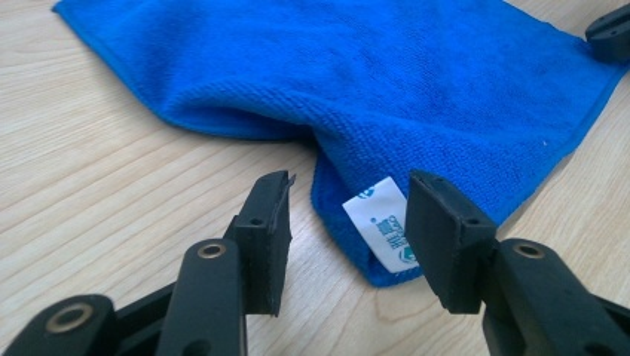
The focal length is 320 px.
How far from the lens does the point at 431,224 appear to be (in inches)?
3.24

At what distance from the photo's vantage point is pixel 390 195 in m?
0.108

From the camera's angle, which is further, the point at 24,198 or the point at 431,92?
the point at 431,92

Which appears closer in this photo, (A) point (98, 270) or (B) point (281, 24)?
(A) point (98, 270)

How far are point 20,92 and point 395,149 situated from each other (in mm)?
191

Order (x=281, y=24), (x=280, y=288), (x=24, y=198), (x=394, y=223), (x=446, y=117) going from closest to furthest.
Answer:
(x=280, y=288) < (x=394, y=223) < (x=24, y=198) < (x=446, y=117) < (x=281, y=24)

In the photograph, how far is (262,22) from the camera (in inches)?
8.56

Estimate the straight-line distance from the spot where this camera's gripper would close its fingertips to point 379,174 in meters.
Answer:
0.025

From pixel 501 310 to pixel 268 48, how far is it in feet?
0.618

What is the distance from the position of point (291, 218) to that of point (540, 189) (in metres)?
0.126

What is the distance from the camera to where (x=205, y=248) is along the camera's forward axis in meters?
0.069

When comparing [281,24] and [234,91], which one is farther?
[281,24]

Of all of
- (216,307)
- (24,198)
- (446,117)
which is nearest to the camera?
(216,307)

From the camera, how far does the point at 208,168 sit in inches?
5.91

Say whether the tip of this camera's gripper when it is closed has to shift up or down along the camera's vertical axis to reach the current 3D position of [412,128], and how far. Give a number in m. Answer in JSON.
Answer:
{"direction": "up", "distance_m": 0.029}

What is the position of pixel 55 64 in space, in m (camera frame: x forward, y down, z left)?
(0.179, -0.064, 0.146)

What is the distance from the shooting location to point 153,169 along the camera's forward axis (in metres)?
0.147

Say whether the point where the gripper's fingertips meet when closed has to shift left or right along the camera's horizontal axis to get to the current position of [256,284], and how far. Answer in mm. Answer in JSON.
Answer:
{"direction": "left", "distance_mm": 23}

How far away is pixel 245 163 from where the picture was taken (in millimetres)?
153

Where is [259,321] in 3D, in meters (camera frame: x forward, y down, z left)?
(0.116, 0.052, 0.020)

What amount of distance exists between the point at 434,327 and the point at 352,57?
160mm

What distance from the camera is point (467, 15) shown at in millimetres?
247

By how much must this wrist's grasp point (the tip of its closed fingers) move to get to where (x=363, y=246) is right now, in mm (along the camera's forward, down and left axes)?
(13, 20, -9)

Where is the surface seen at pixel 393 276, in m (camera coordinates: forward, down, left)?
(0.126, 0.039, -0.030)

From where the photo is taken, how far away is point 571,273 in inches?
2.33

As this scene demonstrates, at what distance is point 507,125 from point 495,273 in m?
0.145

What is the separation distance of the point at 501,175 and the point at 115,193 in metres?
0.174
